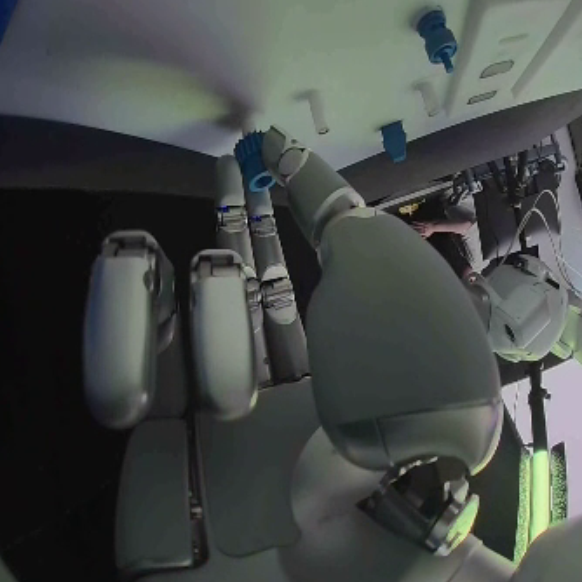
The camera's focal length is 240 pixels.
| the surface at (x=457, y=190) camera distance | 1187 mm |
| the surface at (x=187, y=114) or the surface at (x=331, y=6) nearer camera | the surface at (x=331, y=6) |
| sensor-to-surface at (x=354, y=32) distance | 67 mm |
